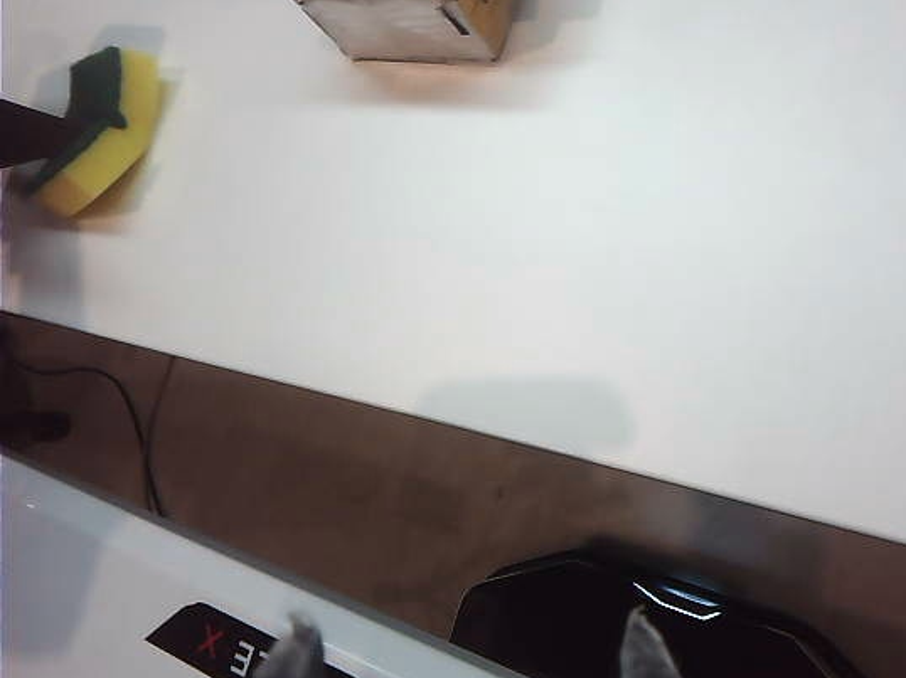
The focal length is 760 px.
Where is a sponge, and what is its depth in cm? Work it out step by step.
Location: (113, 101)
Edges: (73, 213), (129, 51)
Size in pixels = √((129 - 73)² + (213 - 51)²) = 171 px
Actual size ≈ 10.7 cm
Depth = focal length · actual size / size in pixels = 760 · 10.7 / 171 = 47.6 cm
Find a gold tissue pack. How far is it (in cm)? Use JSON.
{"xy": [383, 14], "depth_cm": 36.3}
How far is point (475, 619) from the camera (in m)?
0.97
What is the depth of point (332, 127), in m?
0.41
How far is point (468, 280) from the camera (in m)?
0.35
